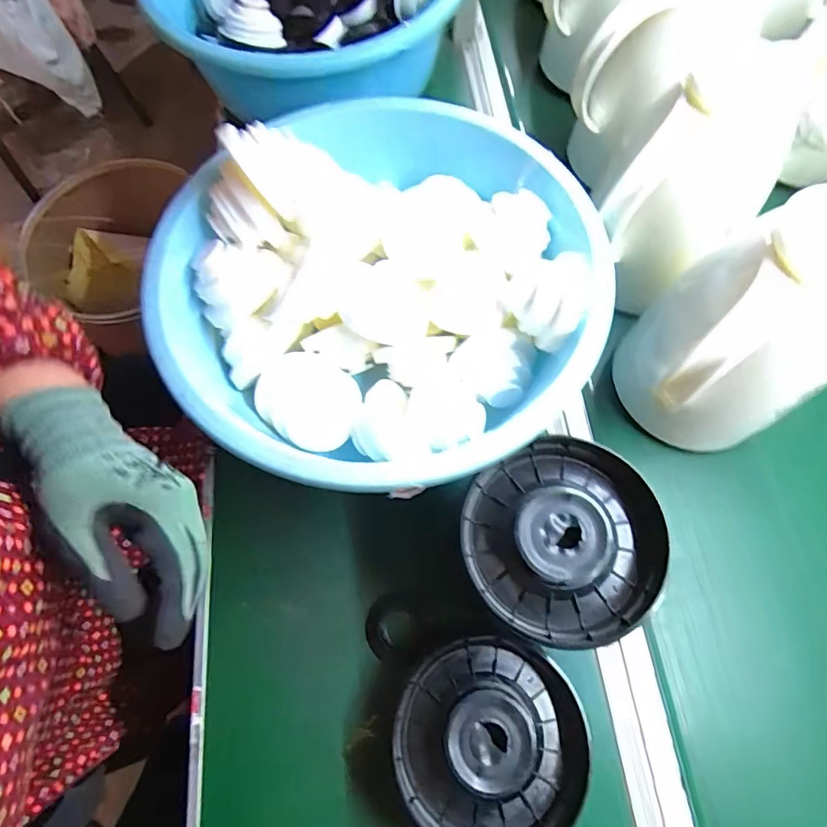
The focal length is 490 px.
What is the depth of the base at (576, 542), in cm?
35.4
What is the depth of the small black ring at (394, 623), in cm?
43.2
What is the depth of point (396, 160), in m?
0.382
